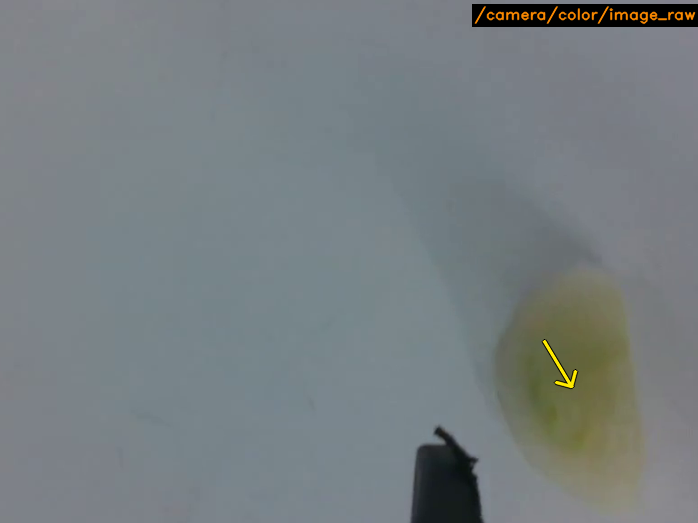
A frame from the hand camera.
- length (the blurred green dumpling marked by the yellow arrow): 58 millimeters
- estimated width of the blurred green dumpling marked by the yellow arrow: 38 millimeters
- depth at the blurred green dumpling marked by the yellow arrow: 215 millimeters
